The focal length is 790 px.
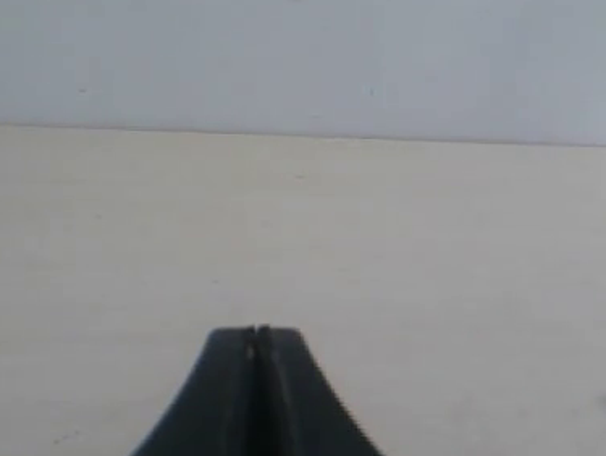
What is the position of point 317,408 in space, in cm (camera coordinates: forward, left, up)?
(9.3, -0.2, -2.1)

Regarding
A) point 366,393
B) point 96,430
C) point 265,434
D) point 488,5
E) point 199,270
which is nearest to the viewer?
point 265,434

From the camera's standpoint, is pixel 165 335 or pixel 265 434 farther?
pixel 165 335

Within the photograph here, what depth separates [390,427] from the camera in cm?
40.2

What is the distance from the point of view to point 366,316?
0.479 metres

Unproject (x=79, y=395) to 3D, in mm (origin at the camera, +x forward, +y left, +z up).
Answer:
(394, 110, -82)

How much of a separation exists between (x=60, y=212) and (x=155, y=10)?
0.621 ft

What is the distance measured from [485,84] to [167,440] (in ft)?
2.234

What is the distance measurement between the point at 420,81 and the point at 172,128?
22.5 centimetres

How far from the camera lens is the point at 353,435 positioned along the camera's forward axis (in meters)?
0.089

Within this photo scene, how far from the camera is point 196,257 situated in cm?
51.4

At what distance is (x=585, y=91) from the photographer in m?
0.749

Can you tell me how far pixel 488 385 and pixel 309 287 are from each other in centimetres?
12.2

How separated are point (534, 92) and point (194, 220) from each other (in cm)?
36.1

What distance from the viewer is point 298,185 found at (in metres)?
0.621

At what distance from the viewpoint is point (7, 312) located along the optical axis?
44.3 centimetres

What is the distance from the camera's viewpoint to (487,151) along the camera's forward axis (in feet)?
2.367

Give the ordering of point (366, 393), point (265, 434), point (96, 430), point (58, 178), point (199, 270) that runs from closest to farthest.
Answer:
point (265, 434)
point (96, 430)
point (366, 393)
point (199, 270)
point (58, 178)

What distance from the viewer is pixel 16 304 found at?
451mm

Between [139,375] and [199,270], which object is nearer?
[139,375]

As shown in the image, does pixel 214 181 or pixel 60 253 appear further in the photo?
pixel 214 181

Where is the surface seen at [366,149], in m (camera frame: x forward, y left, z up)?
(0.697, -0.055, 0.069)

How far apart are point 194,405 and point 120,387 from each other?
326 millimetres
